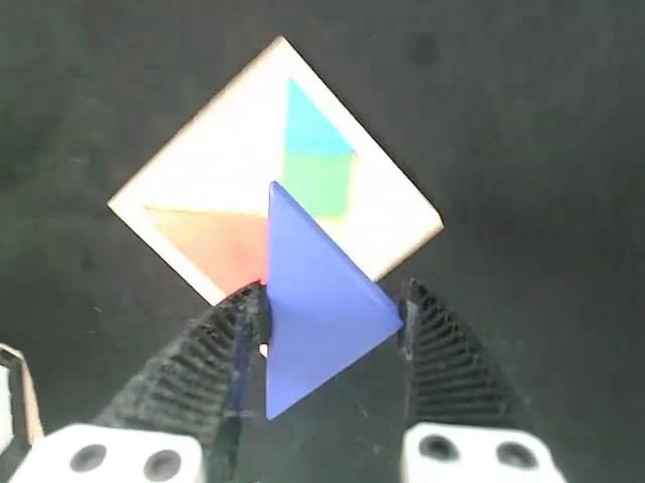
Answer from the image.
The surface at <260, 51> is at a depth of 232 millimeters.
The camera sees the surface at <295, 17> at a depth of 228 millimeters.
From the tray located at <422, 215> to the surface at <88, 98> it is 186 millimeters.
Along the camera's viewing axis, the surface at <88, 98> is 238 millimeters out.
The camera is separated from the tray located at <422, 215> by 247 millimeters.
